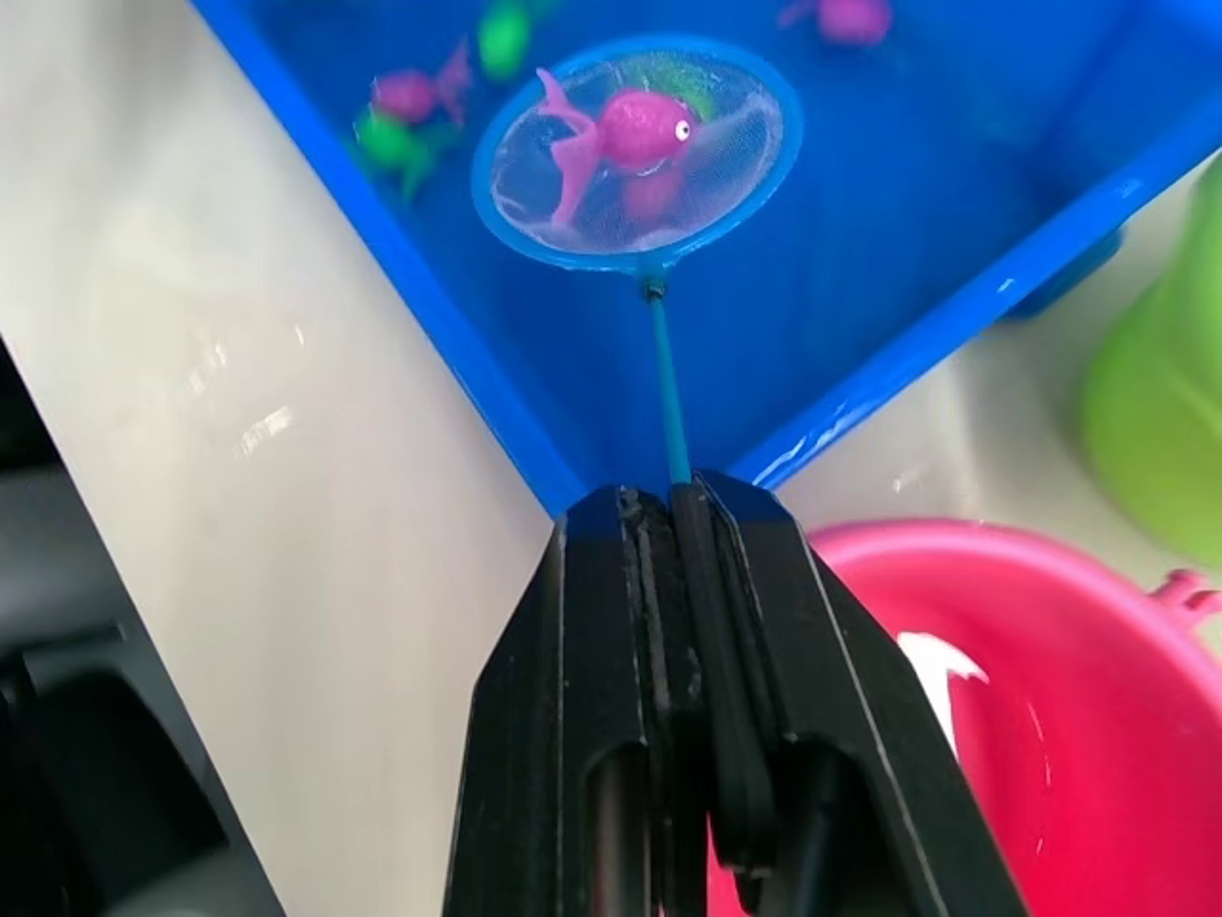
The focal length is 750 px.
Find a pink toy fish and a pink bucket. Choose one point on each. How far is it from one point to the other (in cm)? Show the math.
Pink toy fish: at (409, 96), depth: about 25.9 cm
Pink bucket: at (1075, 686), depth: about 16.3 cm
Difference across the image: about 24.7 cm
Depth difference = 25.9 - 16.3 = 9.6 cm
Distance = sqrt(difference across the image^2 + depth difference^2) = sqrt(24.7^2 + 9.6^2) = 26.5 cm
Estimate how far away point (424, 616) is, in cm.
24.6
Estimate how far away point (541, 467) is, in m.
0.165
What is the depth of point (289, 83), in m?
0.206
